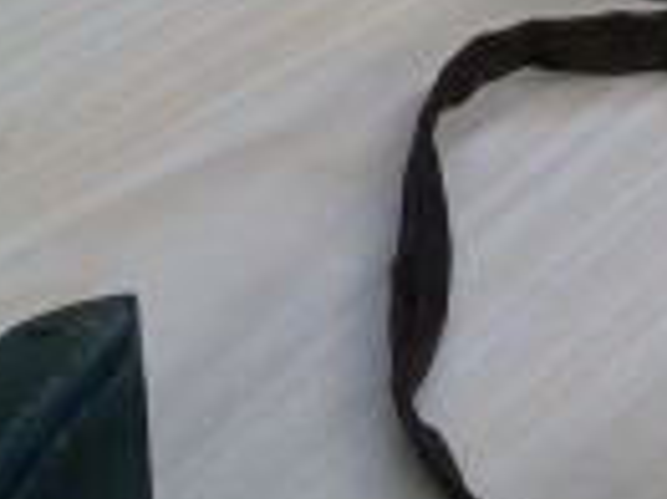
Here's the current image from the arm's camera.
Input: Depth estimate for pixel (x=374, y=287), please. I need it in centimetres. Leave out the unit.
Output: 17.9
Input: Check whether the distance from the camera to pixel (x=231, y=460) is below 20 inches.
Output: yes
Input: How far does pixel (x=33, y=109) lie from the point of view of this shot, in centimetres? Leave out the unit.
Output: 19.9
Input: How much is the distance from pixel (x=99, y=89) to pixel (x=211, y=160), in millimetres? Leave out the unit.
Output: 26
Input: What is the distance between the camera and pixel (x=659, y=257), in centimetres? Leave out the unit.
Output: 18.1
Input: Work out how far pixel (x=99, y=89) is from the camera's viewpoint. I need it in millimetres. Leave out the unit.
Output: 201
